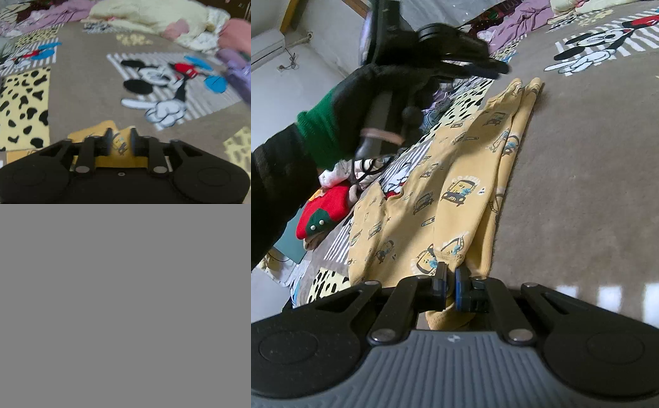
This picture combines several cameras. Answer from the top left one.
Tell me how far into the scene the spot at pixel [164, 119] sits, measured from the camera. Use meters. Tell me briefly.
0.239 metres, roughly.

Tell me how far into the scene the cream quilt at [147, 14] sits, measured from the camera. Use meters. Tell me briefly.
0.598 metres, roughly.

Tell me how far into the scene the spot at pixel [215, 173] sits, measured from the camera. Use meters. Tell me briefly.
0.050 metres, roughly.

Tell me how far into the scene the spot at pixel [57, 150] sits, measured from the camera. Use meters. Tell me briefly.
0.076 metres, roughly.

